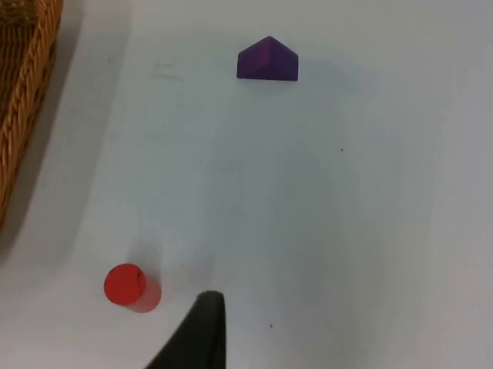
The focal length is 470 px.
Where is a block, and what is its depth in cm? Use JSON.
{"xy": [267, 58], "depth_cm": 42.6}
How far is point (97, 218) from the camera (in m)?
0.405
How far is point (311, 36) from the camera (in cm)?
47.7
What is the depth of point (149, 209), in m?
0.409
